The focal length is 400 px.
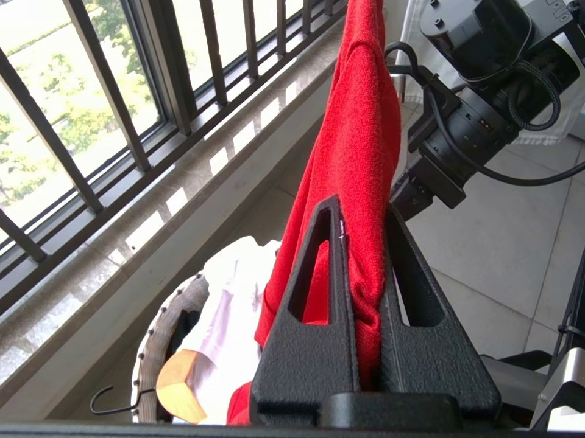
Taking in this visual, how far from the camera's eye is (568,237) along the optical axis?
3.891ft

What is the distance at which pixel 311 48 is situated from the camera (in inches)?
49.06

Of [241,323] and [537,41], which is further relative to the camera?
[241,323]

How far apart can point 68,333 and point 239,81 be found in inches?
26.68

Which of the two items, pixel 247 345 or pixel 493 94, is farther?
pixel 247 345

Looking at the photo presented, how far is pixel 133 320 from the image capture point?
0.890 m

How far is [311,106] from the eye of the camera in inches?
48.06

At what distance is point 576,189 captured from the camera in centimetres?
130.2

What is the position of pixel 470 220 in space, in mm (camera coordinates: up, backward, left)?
(-5, -1224, -567)

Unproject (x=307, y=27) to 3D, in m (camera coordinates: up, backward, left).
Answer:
(0.558, -1.156, -0.045)

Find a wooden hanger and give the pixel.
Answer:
(182, 386)

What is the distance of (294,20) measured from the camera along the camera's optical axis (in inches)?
45.22

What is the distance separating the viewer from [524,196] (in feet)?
4.201

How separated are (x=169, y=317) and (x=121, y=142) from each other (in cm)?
39.0

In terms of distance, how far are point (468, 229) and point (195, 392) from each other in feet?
3.069

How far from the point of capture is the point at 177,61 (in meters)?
0.841

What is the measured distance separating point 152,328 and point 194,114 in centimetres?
50.5

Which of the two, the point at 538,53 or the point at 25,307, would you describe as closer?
the point at 538,53
